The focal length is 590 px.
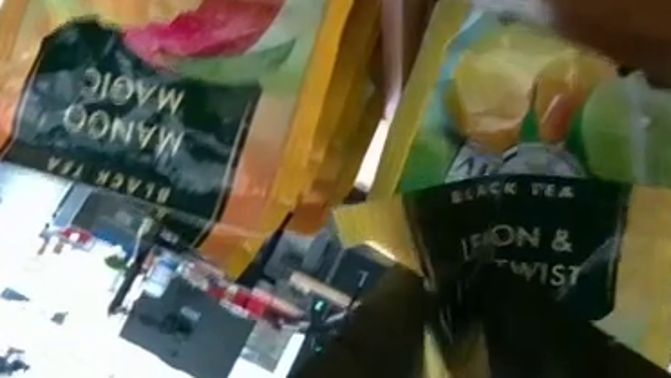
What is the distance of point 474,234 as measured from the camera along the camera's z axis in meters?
0.10

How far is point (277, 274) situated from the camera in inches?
135.34

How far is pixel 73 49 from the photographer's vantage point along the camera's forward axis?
0.11 m

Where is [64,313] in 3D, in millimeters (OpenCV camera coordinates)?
(-1770, 823, 4085)

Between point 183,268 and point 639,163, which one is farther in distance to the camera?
point 183,268

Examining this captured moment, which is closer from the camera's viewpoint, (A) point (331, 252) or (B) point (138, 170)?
(B) point (138, 170)

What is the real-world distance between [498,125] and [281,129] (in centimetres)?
3.7

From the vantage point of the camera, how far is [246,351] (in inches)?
133.32

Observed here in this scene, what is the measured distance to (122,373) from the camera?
400.8cm

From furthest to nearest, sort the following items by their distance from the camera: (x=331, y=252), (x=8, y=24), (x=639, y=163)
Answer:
1. (x=331, y=252)
2. (x=8, y=24)
3. (x=639, y=163)

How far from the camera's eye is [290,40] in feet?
0.33

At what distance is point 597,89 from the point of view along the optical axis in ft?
0.29

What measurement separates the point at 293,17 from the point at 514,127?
0.04m

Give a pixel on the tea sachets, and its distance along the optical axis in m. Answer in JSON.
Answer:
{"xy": [536, 201], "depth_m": 0.093}

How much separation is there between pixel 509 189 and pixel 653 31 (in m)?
0.03

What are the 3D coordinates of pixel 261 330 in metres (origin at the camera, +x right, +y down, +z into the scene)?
(-0.410, 0.800, 3.400)

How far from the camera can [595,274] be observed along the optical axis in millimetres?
94
